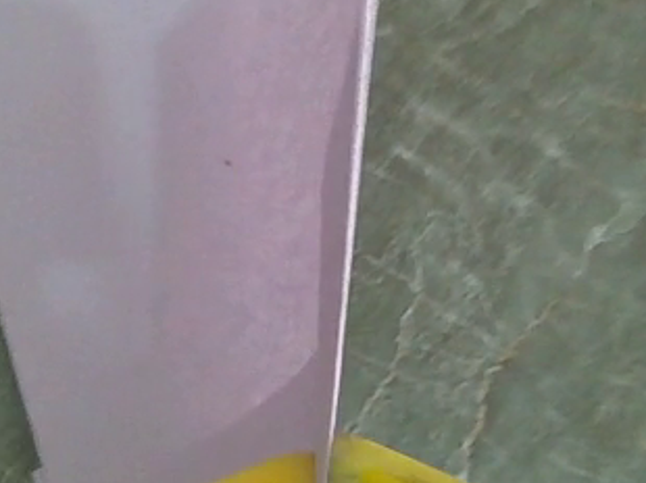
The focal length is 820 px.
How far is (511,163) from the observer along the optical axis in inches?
6.98

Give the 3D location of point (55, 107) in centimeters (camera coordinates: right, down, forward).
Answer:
(-5.0, -2.5, 15.2)

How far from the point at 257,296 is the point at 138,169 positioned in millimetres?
33

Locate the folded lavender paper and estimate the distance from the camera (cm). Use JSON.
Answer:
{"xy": [190, 248], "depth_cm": 14.8}

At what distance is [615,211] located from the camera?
0.180 meters

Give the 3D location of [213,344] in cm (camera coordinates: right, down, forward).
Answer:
(-1.9, 1.7, 14.2)

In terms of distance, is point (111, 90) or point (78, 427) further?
point (111, 90)

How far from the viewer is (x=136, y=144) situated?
0.153m

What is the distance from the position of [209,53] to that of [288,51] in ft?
0.056

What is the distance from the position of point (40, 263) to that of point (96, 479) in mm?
37

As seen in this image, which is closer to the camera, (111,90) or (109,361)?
(109,361)

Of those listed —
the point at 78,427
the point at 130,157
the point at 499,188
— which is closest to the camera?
the point at 78,427

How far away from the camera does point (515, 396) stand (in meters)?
0.154

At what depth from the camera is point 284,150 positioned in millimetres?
162

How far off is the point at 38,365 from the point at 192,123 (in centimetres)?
5.4

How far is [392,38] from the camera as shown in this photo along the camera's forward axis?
0.602 feet

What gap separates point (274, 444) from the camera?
137 mm

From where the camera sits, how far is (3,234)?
0.140 meters
